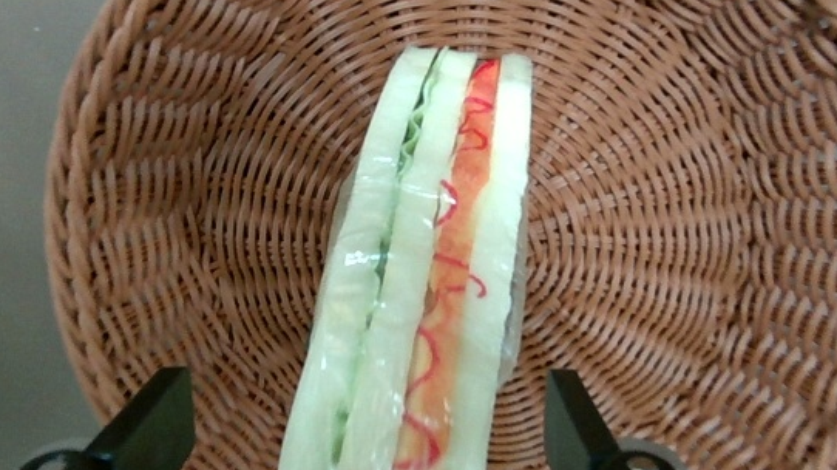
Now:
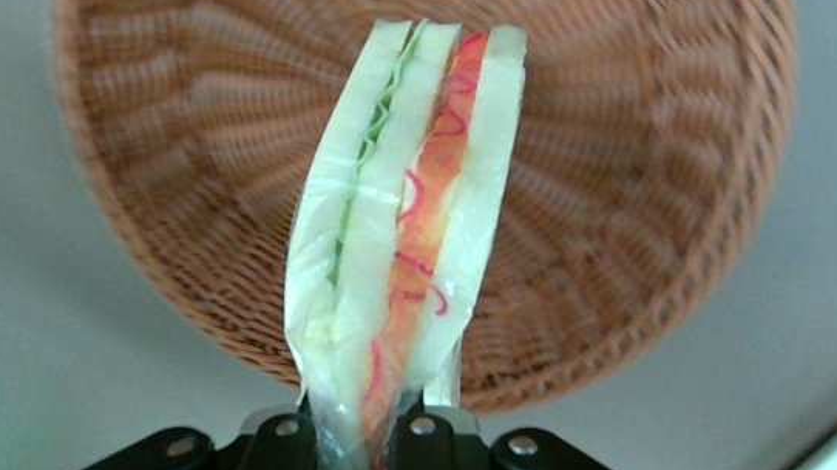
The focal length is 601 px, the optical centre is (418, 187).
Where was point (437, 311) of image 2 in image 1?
moved
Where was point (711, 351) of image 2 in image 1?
out of view
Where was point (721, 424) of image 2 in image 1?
out of view
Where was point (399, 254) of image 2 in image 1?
moved
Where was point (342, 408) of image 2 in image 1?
moved
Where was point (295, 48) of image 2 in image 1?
hidden
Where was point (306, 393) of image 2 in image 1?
on the gripper
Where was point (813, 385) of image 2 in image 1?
out of view
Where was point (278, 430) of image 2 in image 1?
on the gripper
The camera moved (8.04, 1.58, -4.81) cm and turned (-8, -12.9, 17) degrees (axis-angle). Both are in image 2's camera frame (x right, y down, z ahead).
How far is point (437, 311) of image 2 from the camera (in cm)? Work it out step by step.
In image 1: it moved, so can't triangulate
Depth ~ 13.5 cm
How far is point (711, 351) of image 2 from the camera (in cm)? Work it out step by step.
In image 1: out of view, so can't triangulate
Depth ~ 30.6 cm
